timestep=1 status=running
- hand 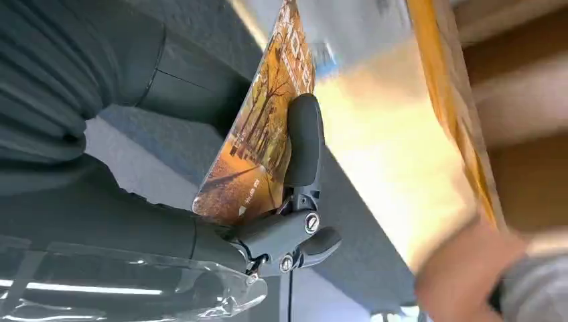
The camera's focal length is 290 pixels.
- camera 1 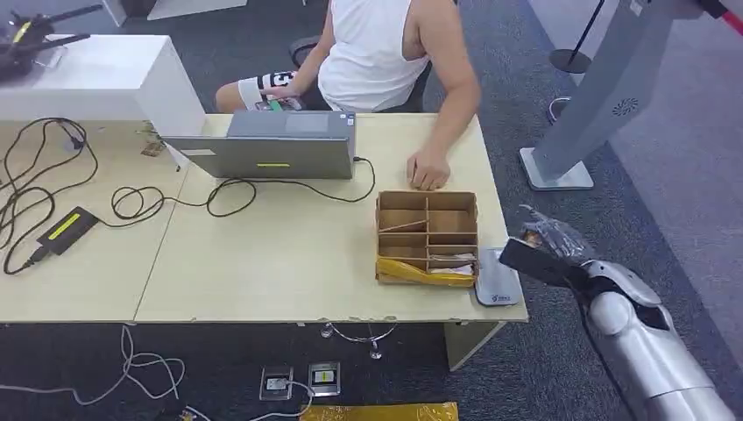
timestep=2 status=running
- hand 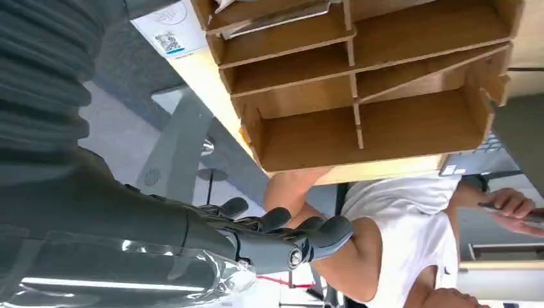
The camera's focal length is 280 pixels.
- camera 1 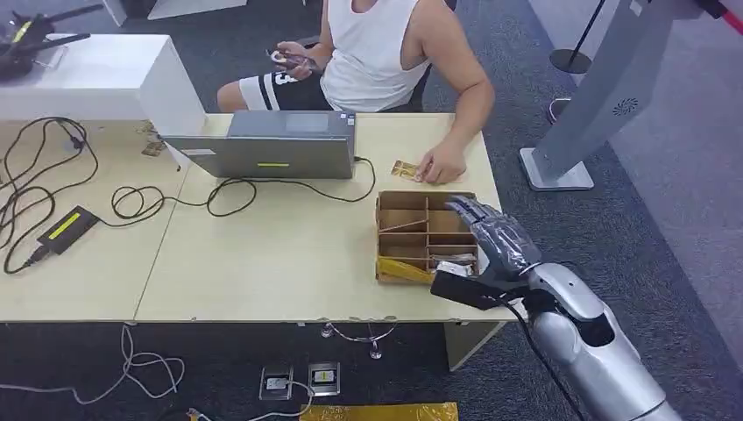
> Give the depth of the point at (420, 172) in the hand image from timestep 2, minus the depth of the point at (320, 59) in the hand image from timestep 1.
395 mm.
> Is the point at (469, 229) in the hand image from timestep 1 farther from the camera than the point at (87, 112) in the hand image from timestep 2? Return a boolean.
False
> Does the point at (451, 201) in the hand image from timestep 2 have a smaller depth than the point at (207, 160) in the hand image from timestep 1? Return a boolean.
True
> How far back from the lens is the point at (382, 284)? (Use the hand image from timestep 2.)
647 mm.
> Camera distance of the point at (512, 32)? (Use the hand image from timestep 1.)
132 mm.
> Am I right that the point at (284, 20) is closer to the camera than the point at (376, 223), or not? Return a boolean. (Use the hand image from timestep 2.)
True
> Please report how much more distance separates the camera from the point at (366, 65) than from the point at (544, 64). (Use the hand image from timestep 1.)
112 mm.
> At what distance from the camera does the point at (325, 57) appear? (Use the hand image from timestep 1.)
192 mm.
